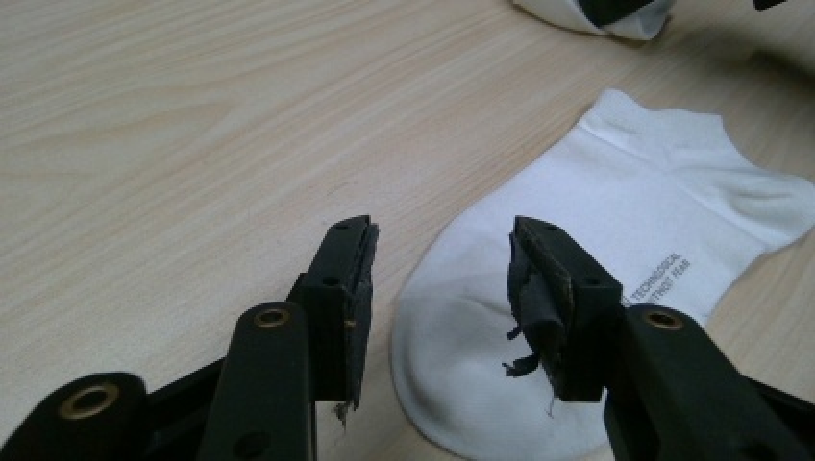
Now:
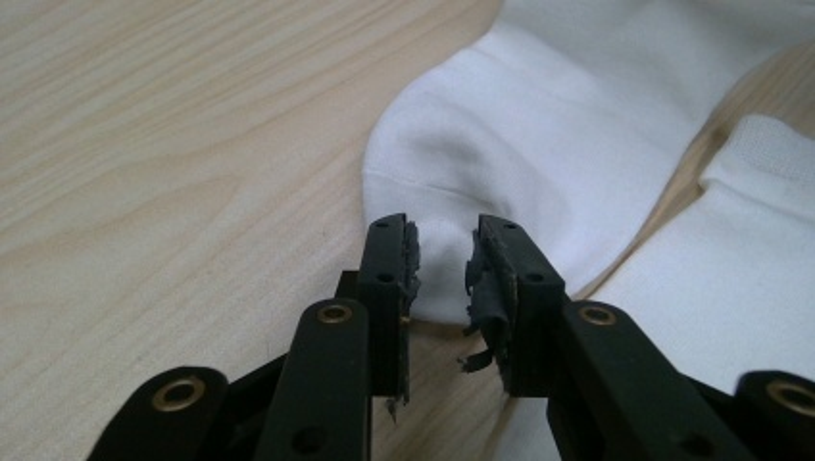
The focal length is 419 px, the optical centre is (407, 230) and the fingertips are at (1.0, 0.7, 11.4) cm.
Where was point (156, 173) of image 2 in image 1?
[163, 97]
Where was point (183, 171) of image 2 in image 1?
[186, 97]
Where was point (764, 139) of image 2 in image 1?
[613, 104]
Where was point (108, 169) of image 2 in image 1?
[124, 92]
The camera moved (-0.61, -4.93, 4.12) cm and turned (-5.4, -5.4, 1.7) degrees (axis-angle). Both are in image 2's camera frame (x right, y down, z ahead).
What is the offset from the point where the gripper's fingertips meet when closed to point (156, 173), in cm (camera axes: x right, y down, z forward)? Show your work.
In image 1: (163, 97)
Lens distortion: small
With the camera's turn undone = (163, 97) rotated by (5.4, 5.4, -1.7) degrees = (202, 67)
Disparity in y = 67 − 173 = -106 px
Pixels from centre = 67 − 230 = -163 px
Depth = (focal length × move down − pixels from centre × move ahead) ÷ disparity = (419 × (-4.93) − (-163) × 4.12) ÷ (-106) = (-2065.67 − (-671.56)) ÷ (-106) = -1394.11 ÷ (-106) = 13.2 cm
Right of the camera = (x − centre x) × depth ÷ focal length = (156 − 407) × 13.2 ÷ 419 = -7.9 cm
Down from the camera = (y − centre y) × depth ÷ focal length = (173 − 230) × 13.2 ÷ 419 = -1.8 cm
From the fingertips = (right, down, depth) − fingertips = (-7.9, -1.8, 13.2) − (1.0, 0.7, 11.4) = (-8.9, -2.5, 1.8) cm
Is that point where the fingertips would close? no
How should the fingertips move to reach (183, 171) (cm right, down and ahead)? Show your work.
In image 1: (186, 97)
Lens distortion: small
With the camera's turn undone = (186, 97) rotated by (5.4, 5.4, -1.7) degrees = (224, 65)
Disparity in y = 65 − 171 = -106 px
Pixels from centre = 65 − 230 = -165 px
Depth = (focal length × move down − pixels from centre × move ahead) ÷ disparity = (419 × (-4.93) − (-165) × 4.12) ÷ (-106) = (-2065.67 − (-679.8)) ÷ (-106) = -1385.87 ÷ (-106) = 13.1 cm
Right of the camera = (x − centre x) × depth ÷ focal length = (183 − 407) × 13.1 ÷ 419 = -7.0 cm
Down from the camera = (y − centre y) × depth ÷ focal length = (171 − 230) × 13.1 ÷ 419 = -1.8 cm
From the fingertips = (right, down, depth) − fingertips = (-7.0, -1.8, 13.1) − (1.0, 0.7, 11.4) = (-8.0, -2.5, 1.7) cm
Is that point where the fingertips would close? no
